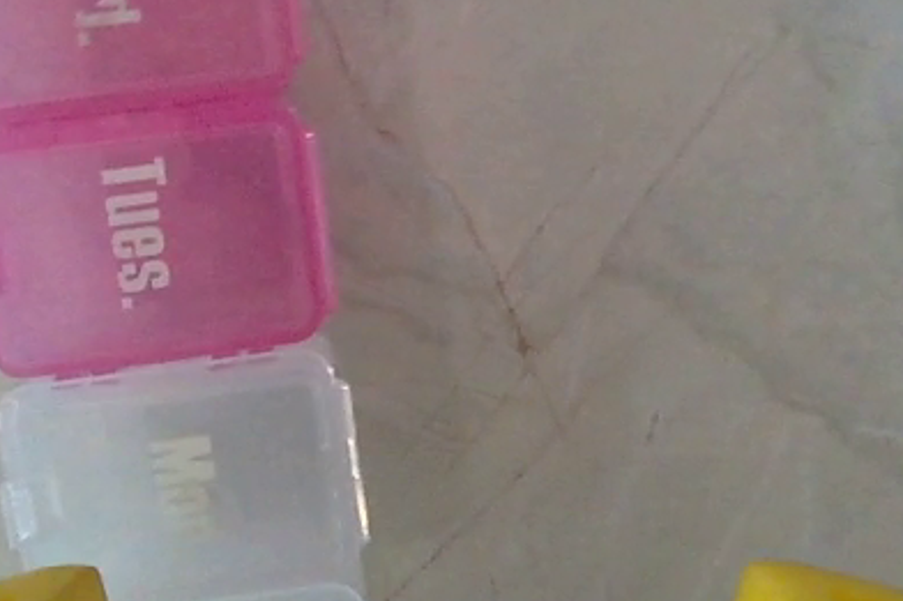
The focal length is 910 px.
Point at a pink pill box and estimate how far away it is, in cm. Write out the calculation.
Position in the image: (157, 236)
Edge pixels: (129, 116), (156, 361)
Apparent span = √((156 − 129)² + (361 − 116)²) = 246 px
Real span ≈ 2.7 cm
Depth = focal length × real span / apparent span = 910 × 2.7 / 246 = 10.0 cm
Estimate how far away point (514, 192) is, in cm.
12.7
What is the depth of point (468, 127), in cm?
12.5
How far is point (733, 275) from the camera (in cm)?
13.2
